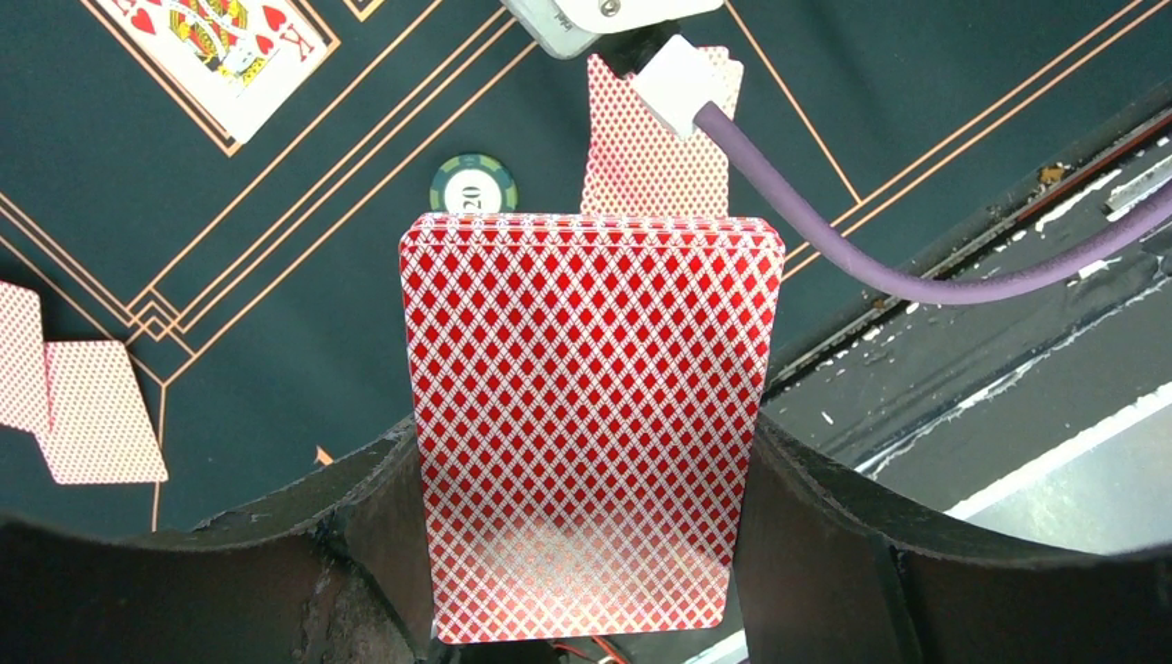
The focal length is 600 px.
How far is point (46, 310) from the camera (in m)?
0.31
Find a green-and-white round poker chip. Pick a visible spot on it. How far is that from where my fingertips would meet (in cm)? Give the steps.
Where the fingertips would meet: at (591, 408), depth ≈ 14.9 cm
Green-and-white round poker chip: at (474, 187), depth ≈ 27.9 cm
Ahead = object depth - fingertip depth = 27.9 - 14.9 = 13.0 cm
Right of the fingertips ≈ -5.6 cm
Down from the fingertips ≈ -8.8 cm
Total distance = sqrt(ahead^2 + right^2 + down^2) = sqrt(13.0^2 + (-5.6)^2 + (-8.8)^2) = 16.7 cm
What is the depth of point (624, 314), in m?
0.10
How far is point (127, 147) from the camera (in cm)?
28.2
